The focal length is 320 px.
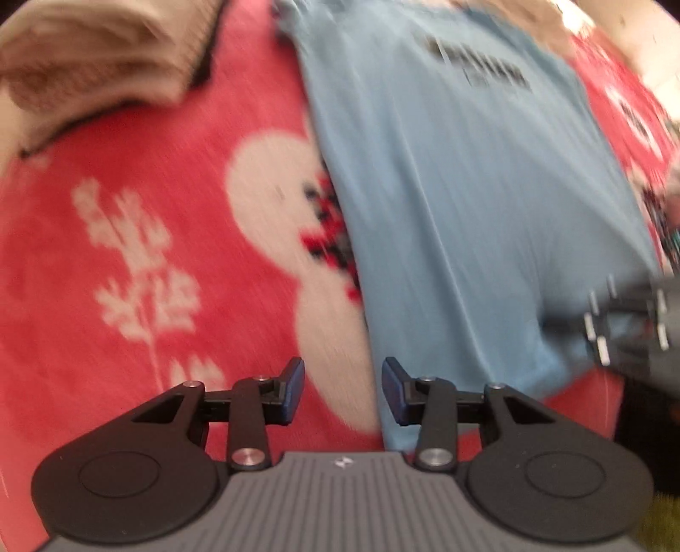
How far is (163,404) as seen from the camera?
0.258 feet

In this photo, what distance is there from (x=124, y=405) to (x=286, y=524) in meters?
0.17

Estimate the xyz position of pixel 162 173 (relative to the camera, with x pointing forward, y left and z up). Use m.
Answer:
(0.176, 0.119, 0.079)

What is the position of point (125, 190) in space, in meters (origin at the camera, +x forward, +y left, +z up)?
(0.168, 0.145, 0.069)

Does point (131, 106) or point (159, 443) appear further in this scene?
point (131, 106)

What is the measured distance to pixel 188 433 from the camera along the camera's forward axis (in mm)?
67

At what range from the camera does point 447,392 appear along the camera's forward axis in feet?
0.31

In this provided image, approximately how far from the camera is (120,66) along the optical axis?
0.13 m

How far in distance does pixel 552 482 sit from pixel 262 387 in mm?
93

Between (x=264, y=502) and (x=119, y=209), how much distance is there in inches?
7.99

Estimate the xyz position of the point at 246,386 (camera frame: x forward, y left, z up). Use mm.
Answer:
(100, 32, -32)

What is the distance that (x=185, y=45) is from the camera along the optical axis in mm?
156

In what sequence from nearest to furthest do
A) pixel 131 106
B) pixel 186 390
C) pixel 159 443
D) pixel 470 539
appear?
1. pixel 470 539
2. pixel 159 443
3. pixel 186 390
4. pixel 131 106

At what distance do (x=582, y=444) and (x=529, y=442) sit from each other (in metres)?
0.01

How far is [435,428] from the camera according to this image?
0.235ft

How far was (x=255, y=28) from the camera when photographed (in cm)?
21.1

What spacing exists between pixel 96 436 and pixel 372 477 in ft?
0.21

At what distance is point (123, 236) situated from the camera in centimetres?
16.6

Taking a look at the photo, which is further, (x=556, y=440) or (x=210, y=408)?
(x=210, y=408)

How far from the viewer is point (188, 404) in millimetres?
79

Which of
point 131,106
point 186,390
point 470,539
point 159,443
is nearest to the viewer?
point 470,539

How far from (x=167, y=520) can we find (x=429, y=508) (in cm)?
4.4
